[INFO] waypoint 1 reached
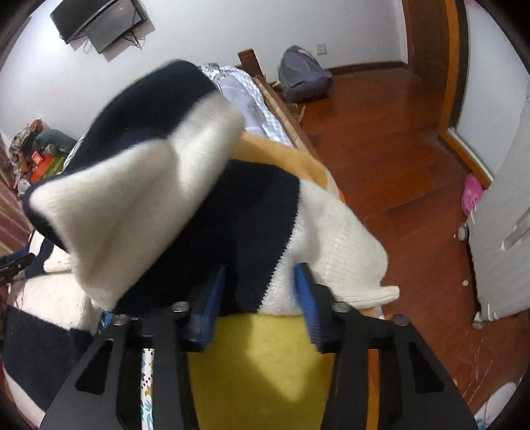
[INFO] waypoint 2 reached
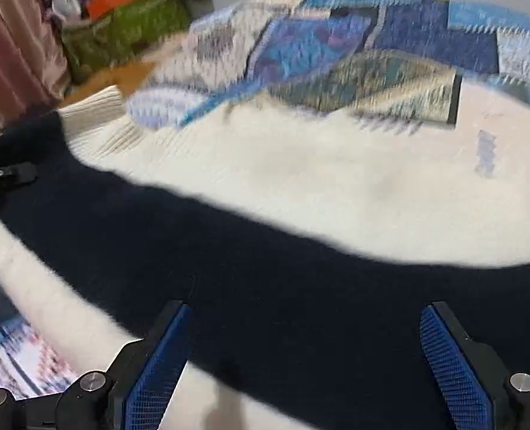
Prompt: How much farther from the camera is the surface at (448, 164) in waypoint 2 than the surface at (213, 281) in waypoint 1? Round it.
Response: 6 inches

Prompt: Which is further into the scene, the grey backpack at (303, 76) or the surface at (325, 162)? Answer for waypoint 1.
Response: The grey backpack at (303, 76)

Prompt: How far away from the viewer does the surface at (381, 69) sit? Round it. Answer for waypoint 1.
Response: 47 inches

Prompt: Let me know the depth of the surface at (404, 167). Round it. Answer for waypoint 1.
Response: 27 inches

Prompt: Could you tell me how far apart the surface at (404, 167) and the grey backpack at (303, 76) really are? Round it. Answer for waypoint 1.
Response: 30 inches

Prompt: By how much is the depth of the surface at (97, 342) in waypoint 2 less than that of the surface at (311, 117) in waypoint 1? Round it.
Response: 34 inches

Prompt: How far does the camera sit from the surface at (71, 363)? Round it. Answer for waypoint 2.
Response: 7 inches

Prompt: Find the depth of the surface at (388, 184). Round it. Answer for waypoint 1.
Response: 27 inches

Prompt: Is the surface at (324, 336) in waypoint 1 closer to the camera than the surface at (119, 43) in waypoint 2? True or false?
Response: True

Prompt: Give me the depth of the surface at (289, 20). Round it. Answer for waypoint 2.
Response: 25 inches

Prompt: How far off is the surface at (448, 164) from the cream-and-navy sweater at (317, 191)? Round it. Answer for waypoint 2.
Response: 4 inches

